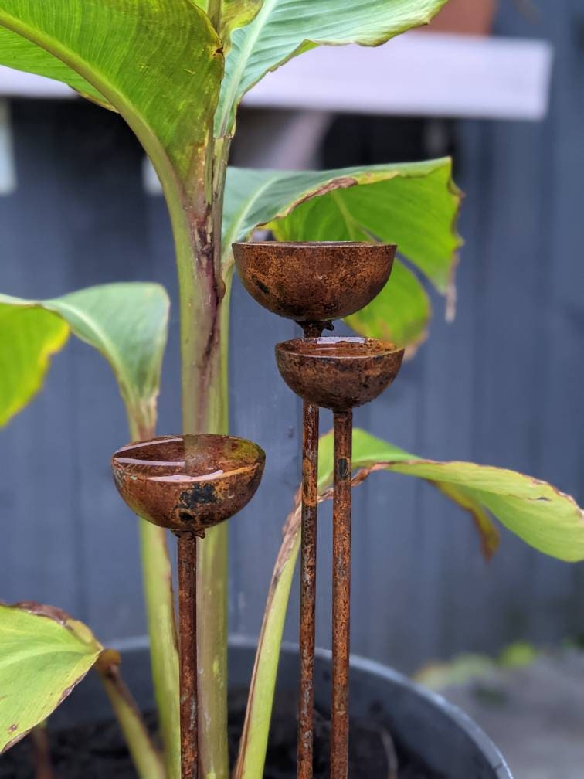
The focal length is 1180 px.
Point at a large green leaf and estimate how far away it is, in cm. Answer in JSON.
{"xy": [361, 217], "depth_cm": 77.1}
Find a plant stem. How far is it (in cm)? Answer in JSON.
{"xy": [163, 641], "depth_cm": 67.6}
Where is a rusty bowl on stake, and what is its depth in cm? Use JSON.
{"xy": [314, 277], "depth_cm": 53.9}
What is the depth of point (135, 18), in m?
0.54
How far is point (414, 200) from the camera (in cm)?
74.2
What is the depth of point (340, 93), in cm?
98.5
